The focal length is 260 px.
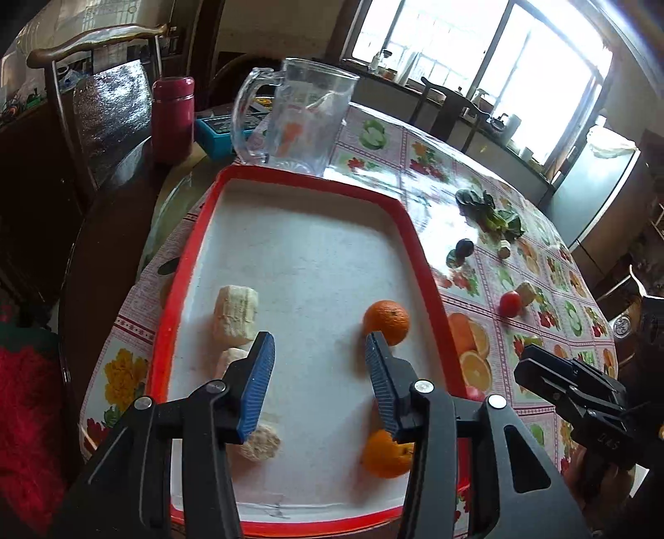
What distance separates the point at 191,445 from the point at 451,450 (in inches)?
2.63

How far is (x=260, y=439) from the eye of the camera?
4.49 inches

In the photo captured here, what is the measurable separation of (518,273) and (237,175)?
45.3 centimetres

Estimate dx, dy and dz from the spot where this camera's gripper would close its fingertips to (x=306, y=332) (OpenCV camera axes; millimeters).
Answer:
(-9, 10, 54)

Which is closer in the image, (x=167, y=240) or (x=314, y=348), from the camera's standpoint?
(x=314, y=348)

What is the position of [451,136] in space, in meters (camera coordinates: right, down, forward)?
(0.804, -0.827, 1.249)

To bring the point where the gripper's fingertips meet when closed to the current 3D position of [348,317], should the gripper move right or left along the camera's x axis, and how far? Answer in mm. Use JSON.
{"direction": "right", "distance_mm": 24}

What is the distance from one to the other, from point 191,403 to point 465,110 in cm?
182.2

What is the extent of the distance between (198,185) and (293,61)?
0.173m

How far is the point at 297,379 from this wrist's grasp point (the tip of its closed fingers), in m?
0.050

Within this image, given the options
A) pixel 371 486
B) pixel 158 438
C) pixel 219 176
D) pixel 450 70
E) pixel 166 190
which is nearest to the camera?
pixel 158 438

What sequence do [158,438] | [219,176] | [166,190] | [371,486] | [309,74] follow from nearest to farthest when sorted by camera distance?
[158,438] < [371,486] < [309,74] < [219,176] < [166,190]

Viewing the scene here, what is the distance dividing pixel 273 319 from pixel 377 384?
4.26 inches

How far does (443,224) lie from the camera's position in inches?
13.65

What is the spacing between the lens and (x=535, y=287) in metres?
0.341

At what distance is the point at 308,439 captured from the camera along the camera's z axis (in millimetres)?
136

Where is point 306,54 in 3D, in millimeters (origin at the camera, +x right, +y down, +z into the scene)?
(-82, -1341, 1154)

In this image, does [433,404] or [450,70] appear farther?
[450,70]

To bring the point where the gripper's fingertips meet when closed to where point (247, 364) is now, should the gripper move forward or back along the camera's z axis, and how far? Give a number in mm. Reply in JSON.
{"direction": "back", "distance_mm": 40}

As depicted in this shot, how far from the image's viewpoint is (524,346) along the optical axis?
24.3 cm

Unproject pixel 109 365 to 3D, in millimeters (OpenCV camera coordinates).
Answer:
(-147, 65, 125)

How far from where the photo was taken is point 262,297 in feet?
0.632

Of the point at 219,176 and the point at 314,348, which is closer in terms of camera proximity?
the point at 314,348

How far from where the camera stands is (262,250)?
220mm

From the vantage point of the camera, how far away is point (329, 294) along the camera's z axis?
0.212 metres

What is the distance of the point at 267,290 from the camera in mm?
197

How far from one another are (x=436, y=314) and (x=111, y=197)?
410 mm
